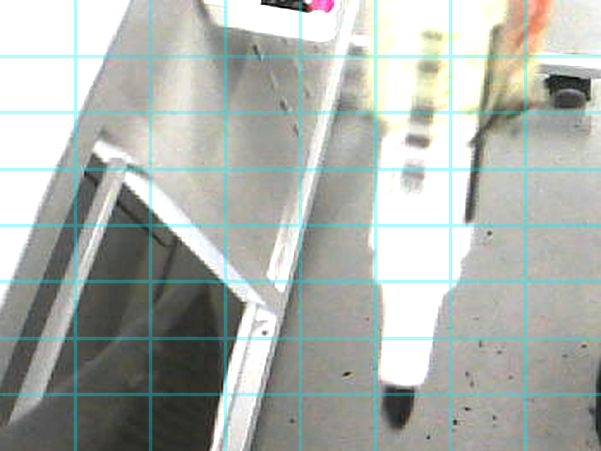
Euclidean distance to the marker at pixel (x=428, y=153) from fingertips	26 mm
